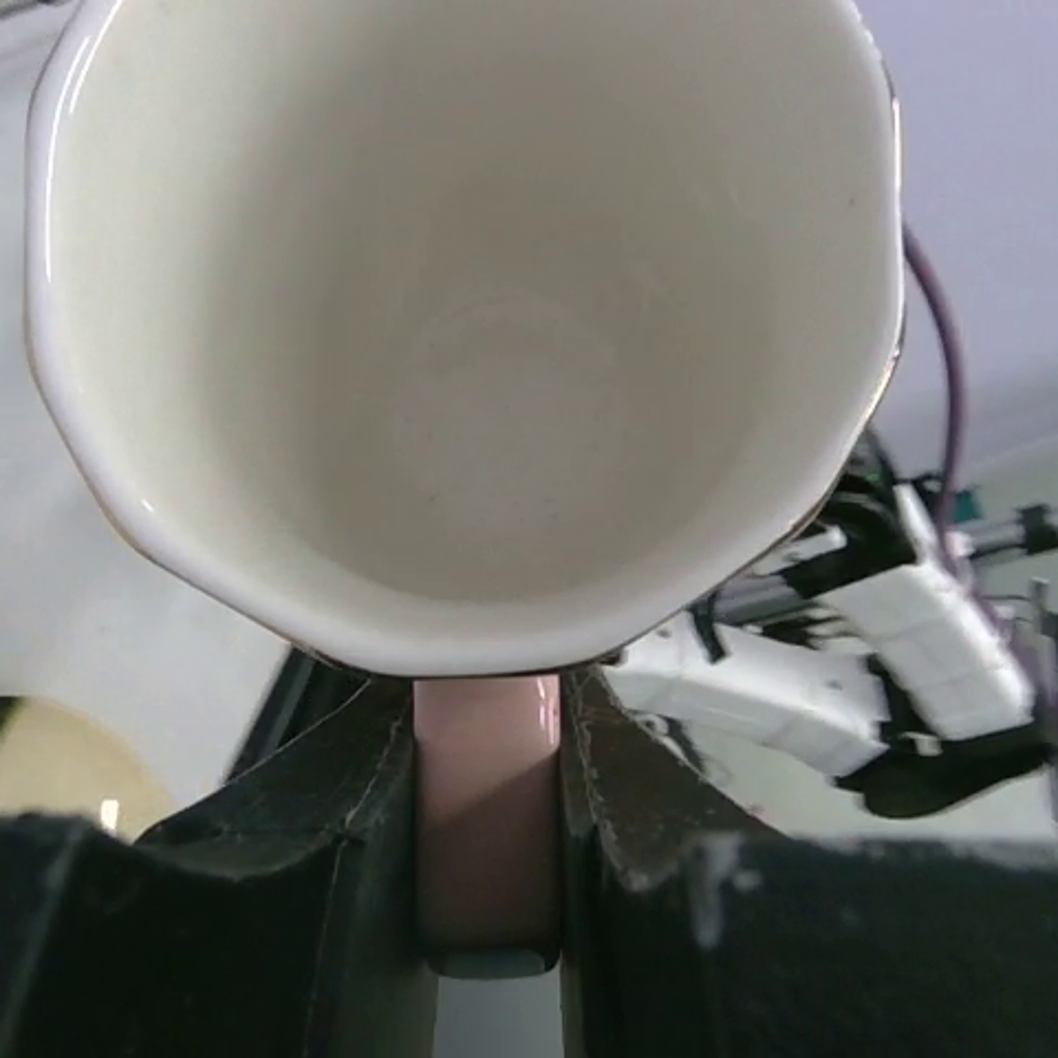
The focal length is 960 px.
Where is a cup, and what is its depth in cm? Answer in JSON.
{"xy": [466, 247], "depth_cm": 13.1}
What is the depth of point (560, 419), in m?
0.13
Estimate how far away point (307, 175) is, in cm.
11.7
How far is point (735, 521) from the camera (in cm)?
9.4
